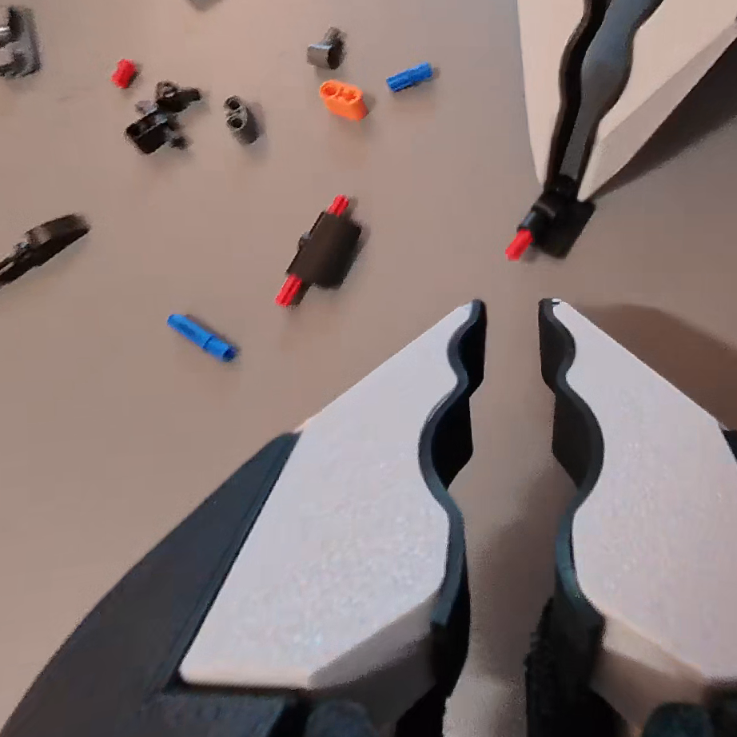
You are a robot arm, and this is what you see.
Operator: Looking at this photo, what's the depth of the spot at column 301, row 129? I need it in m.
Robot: 0.238 m
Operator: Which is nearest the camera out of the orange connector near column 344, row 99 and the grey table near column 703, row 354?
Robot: the grey table
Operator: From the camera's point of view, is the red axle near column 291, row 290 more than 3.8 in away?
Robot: yep
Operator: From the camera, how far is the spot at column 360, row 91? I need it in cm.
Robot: 23.6 cm
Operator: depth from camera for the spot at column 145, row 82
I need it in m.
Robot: 0.266 m
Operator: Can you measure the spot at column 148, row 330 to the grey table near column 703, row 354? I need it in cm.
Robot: 17.4 cm
